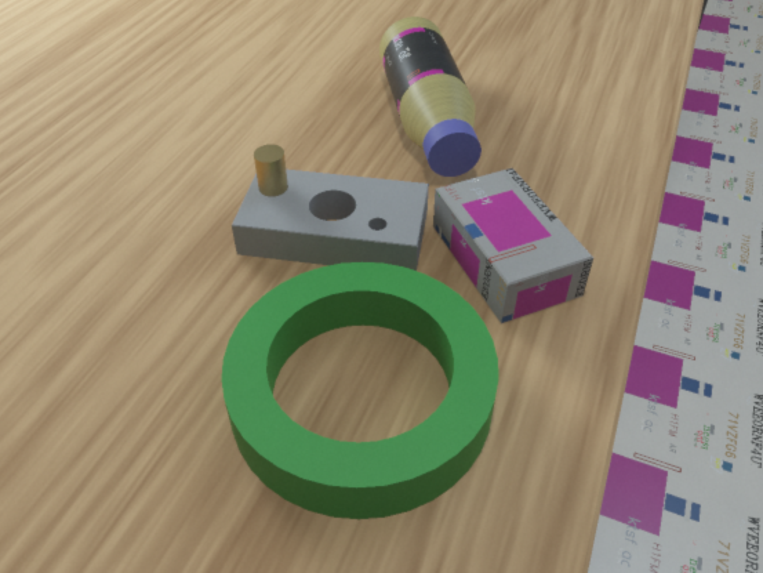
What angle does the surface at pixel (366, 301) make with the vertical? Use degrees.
0°.
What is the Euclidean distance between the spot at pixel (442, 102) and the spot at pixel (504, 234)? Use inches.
4 in.
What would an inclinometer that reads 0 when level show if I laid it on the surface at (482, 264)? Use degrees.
89°.
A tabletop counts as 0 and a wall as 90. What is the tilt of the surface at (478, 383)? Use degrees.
0°.
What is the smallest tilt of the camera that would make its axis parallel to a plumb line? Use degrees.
43°.
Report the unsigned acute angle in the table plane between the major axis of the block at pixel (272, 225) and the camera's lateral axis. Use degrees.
9°.
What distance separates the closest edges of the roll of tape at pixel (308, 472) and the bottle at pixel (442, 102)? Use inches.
3 in.
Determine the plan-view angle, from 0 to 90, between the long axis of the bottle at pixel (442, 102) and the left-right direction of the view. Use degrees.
80°.
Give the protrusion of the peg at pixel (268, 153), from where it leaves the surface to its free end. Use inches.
1 in.
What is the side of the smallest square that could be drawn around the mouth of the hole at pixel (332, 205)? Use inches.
1 in.
